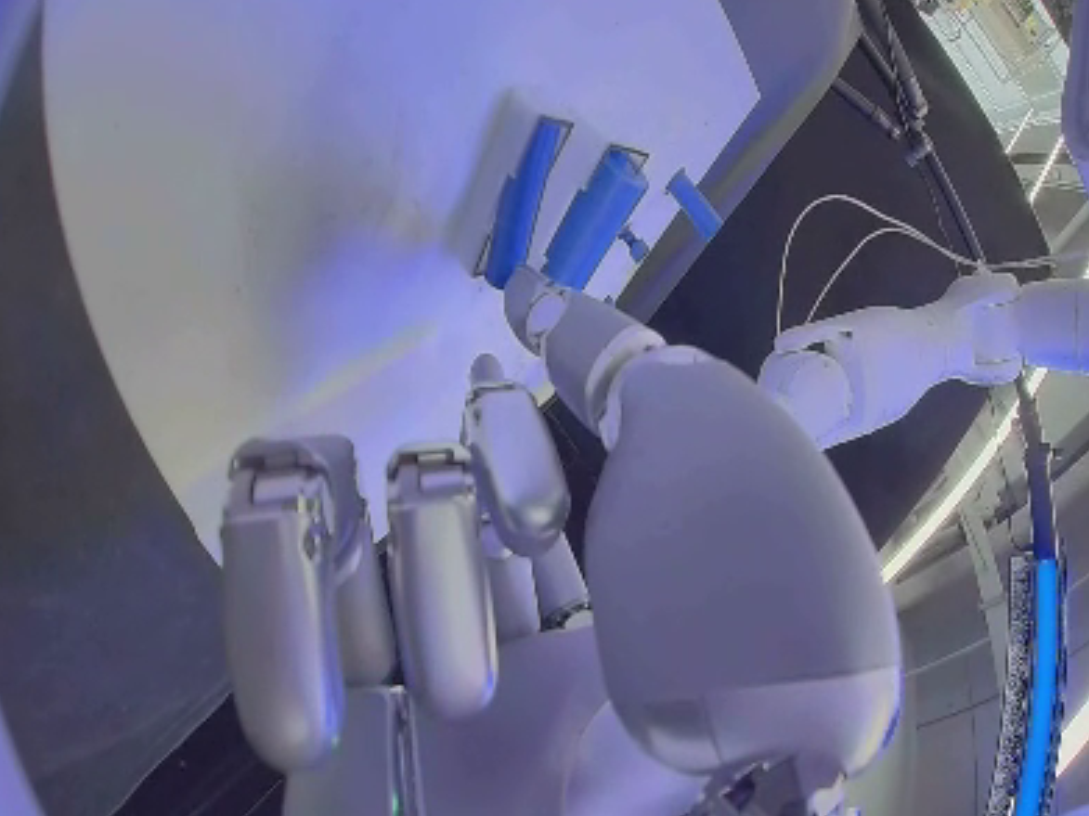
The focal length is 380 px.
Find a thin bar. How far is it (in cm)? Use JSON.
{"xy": [525, 199], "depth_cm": 11.2}
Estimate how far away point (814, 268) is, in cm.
63.1
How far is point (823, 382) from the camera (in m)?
0.320
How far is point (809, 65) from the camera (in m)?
0.304
